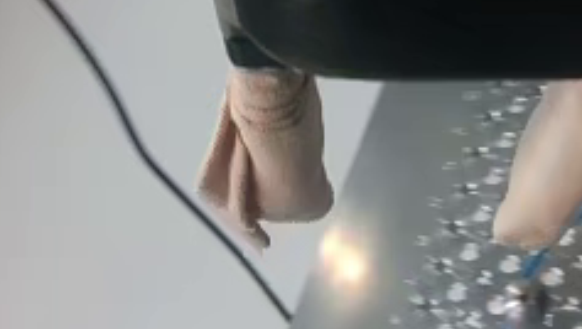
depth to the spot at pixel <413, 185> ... 14.5 inches
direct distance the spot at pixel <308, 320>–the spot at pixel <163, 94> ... 6.2 inches
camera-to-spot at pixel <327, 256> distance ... 14.5 inches
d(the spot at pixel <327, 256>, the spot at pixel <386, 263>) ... 1.2 inches
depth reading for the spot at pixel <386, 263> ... 14.1 inches
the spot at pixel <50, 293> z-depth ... 16.2 inches
